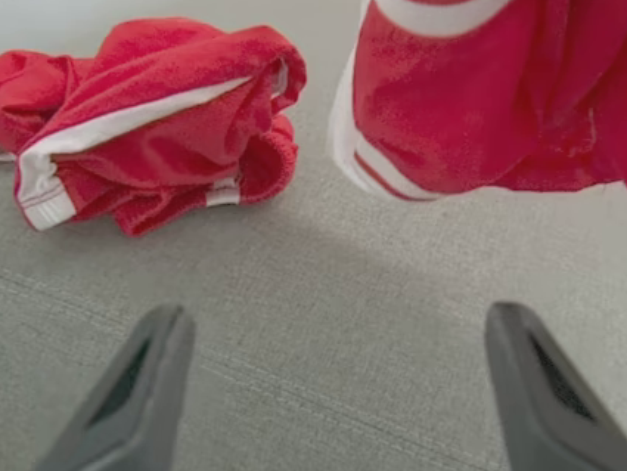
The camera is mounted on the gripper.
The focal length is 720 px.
Q1. Pick the farther one: point (0, 208) or point (559, 454).
A1. point (0, 208)

Q2. What distance separates point (359, 220) from the camera?
A2. 41.4 centimetres

Q3. Work out how far point (165, 67) is from the camera's viewpoint.
A3. 35.0 centimetres

